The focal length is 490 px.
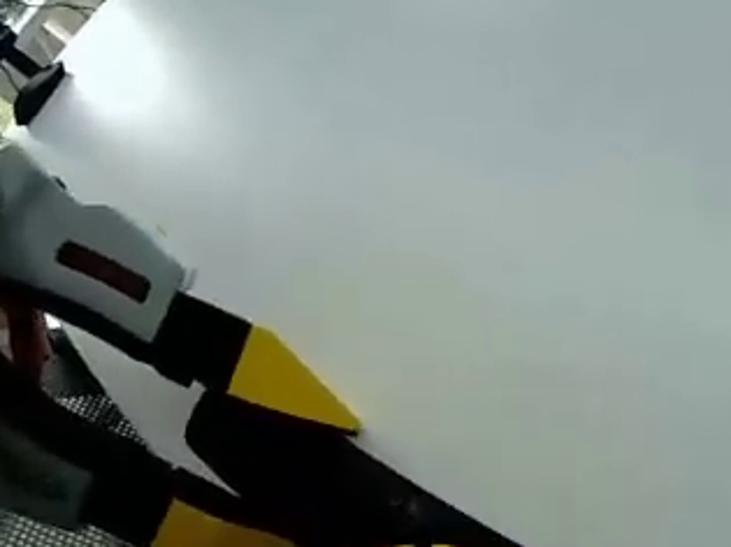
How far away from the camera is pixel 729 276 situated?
0.123 meters

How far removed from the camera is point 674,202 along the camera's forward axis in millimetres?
141

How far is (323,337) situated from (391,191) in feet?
0.208

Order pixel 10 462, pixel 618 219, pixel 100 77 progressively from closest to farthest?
pixel 10 462
pixel 618 219
pixel 100 77

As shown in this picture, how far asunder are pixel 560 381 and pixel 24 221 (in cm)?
15.7

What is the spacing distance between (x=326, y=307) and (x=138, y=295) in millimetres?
82

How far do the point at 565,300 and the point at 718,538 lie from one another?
0.291 feet

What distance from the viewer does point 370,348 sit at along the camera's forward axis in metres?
0.169

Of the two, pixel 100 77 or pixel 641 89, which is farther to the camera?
pixel 100 77

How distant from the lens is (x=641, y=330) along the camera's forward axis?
0.130 metres

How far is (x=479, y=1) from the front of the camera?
0.745ft

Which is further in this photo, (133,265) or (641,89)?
(641,89)

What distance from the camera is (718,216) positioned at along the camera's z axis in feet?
0.433

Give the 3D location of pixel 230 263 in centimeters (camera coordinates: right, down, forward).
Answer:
(-6.1, -0.6, 21.8)

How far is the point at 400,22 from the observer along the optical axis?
24.4 centimetres

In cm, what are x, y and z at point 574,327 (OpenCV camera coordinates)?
(6.4, 1.6, 14.0)

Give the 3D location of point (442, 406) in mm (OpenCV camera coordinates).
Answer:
(24, 42, 149)

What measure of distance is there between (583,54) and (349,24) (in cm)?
14.1

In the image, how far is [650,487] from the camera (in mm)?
110

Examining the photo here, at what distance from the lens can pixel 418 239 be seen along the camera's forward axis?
0.179 m

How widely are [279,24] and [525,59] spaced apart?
7.20 inches

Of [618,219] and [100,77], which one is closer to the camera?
[618,219]

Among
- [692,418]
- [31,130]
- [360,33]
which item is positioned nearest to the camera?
[692,418]
